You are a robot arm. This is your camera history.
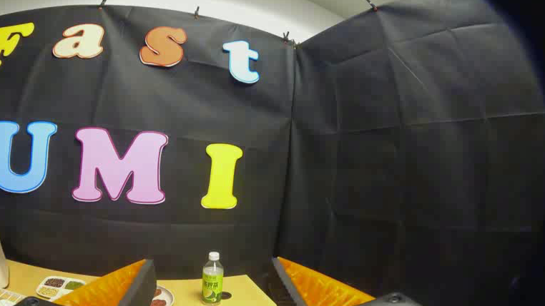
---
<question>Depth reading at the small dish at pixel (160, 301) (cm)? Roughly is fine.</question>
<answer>48 cm.</answer>
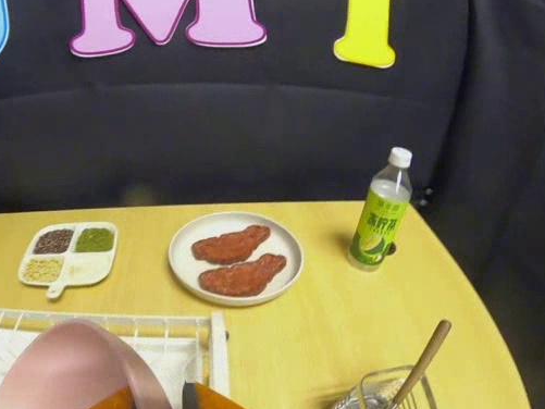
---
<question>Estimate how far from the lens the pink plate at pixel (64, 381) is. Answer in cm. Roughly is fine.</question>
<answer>17 cm.</answer>
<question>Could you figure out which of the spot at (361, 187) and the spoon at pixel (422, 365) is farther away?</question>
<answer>The spot at (361, 187).</answer>
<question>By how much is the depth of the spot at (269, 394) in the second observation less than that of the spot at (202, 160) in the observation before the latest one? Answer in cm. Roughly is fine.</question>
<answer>55 cm.</answer>
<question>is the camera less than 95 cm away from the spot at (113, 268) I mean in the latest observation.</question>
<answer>Yes.</answer>
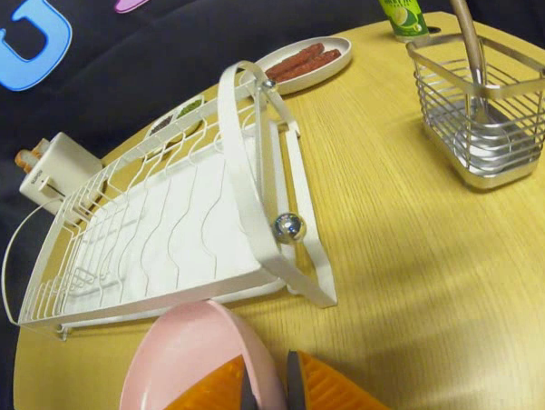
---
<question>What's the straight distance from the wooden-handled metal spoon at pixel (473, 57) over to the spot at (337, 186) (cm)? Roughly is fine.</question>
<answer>18 cm.</answer>
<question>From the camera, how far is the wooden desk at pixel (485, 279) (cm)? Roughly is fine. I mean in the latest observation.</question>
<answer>14 cm.</answer>
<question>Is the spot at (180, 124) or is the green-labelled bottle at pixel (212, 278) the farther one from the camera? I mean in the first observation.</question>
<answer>The spot at (180, 124).</answer>
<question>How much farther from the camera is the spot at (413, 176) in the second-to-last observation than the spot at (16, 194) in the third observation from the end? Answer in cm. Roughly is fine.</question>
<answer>51 cm.</answer>
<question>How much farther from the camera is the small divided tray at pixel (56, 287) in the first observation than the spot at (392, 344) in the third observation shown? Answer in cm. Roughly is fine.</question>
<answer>21 cm.</answer>
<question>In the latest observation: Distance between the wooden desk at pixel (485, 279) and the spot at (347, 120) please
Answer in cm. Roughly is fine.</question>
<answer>23 cm.</answer>
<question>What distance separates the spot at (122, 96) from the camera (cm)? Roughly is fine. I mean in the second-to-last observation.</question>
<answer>58 cm.</answer>
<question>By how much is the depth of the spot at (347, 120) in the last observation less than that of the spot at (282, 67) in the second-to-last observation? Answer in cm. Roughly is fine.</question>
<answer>34 cm.</answer>
